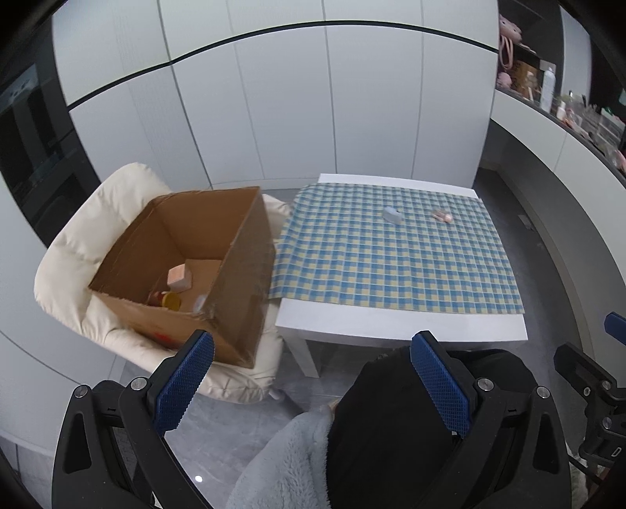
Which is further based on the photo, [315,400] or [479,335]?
[315,400]

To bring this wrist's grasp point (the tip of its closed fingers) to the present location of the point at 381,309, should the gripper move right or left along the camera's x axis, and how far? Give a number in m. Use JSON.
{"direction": "right", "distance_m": 0.133}

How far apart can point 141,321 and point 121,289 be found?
0.13 meters

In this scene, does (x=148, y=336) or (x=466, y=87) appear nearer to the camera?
(x=148, y=336)

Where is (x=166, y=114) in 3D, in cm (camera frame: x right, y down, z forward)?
(-81.7, -85.0, 96.8)

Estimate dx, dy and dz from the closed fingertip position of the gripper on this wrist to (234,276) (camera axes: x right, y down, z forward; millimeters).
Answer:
(-114, -18, 214)

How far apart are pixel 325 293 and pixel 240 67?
124.4 centimetres

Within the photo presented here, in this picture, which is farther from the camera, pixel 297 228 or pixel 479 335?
pixel 297 228

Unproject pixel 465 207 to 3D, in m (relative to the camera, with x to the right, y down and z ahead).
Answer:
(0.466, -0.175, 0.607)

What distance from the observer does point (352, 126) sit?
1135mm

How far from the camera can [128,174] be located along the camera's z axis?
0.51 meters

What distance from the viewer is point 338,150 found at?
127.0 cm

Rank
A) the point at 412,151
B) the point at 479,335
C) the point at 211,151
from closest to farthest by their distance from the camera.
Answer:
the point at 479,335 < the point at 412,151 < the point at 211,151

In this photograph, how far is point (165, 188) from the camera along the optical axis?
1.965 ft

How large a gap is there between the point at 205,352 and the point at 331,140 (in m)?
1.36

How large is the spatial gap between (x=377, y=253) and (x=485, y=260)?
0.28 m

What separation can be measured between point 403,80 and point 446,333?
1171 mm

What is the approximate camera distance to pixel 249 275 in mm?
404

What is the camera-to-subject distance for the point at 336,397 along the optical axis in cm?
73.8

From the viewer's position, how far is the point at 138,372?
813 millimetres

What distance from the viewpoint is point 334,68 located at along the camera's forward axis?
886 millimetres

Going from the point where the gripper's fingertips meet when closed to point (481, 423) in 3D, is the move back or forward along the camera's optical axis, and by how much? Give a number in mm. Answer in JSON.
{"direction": "back", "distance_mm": 86}

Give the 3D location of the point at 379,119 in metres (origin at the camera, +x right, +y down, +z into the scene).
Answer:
(0.362, -0.778, 1.077)

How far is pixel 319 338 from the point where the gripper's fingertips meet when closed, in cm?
33.6

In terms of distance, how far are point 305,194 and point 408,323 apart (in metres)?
0.46

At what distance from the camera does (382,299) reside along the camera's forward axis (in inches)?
17.86

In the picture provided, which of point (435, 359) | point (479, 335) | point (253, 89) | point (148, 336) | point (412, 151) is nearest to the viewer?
point (435, 359)
